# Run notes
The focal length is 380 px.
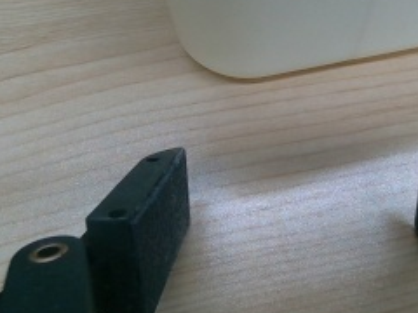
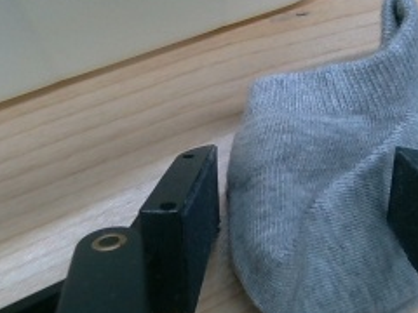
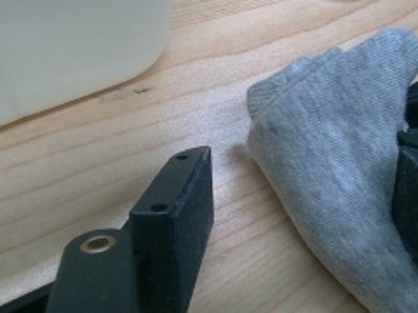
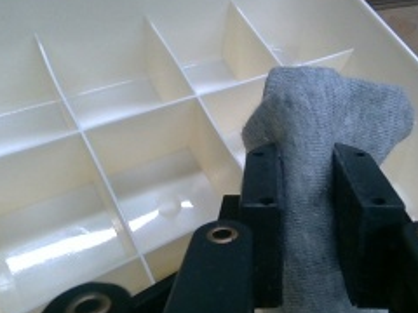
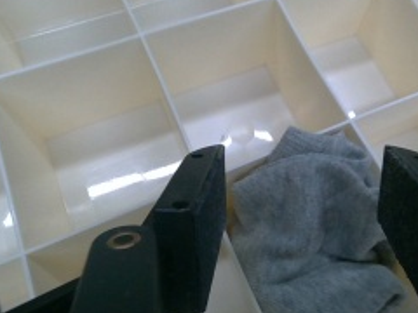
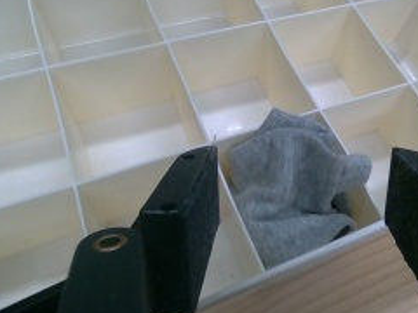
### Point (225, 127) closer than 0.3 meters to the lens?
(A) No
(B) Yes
B

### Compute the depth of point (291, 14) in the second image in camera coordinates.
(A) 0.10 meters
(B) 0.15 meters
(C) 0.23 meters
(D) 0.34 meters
B

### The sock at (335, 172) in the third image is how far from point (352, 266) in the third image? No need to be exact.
0.02 meters.

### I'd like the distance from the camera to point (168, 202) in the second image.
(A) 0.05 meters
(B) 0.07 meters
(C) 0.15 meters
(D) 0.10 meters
B

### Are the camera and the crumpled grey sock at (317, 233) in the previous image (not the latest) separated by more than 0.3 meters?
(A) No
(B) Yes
A

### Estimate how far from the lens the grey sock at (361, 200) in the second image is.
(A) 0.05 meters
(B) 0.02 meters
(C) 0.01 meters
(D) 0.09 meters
D

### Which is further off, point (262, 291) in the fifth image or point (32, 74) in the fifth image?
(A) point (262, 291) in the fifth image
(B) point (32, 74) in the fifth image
B

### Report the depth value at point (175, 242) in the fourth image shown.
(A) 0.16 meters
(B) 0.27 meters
A

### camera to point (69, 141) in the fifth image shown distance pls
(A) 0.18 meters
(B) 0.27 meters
A

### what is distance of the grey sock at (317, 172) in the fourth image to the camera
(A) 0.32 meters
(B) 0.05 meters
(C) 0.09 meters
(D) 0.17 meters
C

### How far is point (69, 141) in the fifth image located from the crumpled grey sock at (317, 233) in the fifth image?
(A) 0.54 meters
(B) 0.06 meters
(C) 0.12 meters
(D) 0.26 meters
C

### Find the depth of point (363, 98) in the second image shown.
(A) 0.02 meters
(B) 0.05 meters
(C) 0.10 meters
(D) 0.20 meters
C

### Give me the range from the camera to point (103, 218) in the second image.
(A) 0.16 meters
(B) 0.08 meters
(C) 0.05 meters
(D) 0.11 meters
D

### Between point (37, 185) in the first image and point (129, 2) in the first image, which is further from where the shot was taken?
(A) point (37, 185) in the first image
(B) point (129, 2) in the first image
B

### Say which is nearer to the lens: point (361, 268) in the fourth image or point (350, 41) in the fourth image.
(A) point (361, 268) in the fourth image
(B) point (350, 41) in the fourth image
A

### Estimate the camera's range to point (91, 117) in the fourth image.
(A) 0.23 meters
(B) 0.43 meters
A

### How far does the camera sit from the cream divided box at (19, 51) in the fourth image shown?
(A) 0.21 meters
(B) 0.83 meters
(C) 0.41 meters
A

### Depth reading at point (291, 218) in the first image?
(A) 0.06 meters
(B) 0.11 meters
B

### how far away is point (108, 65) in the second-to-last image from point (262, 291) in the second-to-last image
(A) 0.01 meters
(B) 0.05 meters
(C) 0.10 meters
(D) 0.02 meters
C

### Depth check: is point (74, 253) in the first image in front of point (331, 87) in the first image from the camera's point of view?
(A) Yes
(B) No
A

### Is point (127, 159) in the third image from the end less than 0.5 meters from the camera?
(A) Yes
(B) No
A

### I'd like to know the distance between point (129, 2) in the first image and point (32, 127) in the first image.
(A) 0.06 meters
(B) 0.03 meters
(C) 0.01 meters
A

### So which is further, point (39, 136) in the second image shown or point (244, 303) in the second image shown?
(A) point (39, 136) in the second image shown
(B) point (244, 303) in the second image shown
A

